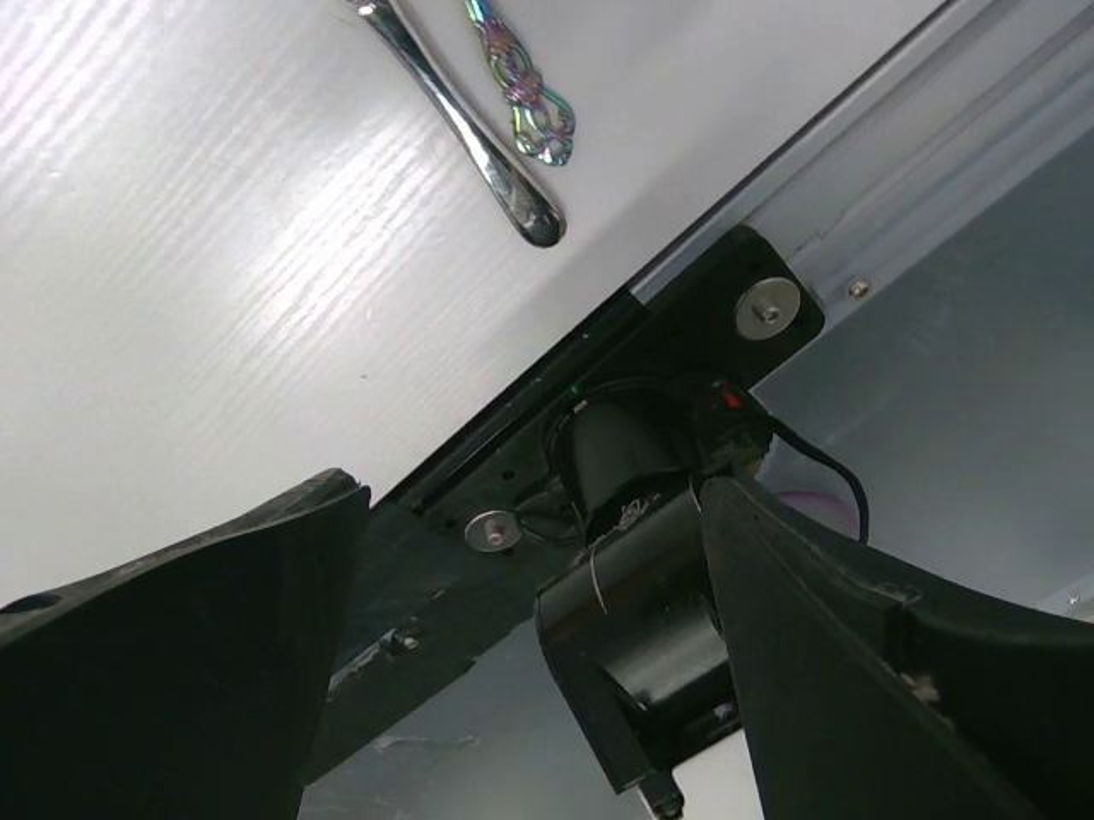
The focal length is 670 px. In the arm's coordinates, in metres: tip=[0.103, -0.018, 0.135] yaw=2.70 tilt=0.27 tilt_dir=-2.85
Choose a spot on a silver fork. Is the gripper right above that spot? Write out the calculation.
Silver fork: at (537, 221)
Going straight down, the gripper lands at: (466, 243)
Offset right in the picture ~ 0.025 m
Offset up in the picture ~ 0.007 m
Picture right, in the arm's axes = (cos(yaw), sin(yaw)) = (cos(2.70), sin(2.70)) = (-0.904, 0.427)
Picture up, in the arm's axes = (-sin(yaw), cos(yaw)) = (-0.427, -0.904)
Move = offset right * picture right + offset up * picture up = 0.025 * (-0.904, 0.427) + 0.007 * (-0.427, -0.904) = (-0.026, 0.004) m
Goal = tip + move = (0.103, -0.018) + (-0.026, 0.004) = (0.077, -0.014) m
Distance to move = sqrt((-0.026)**2 + 0.004**2) = 0.026 m
Lined up (within 0.02 m)? 0.026 >= 0.02, so no
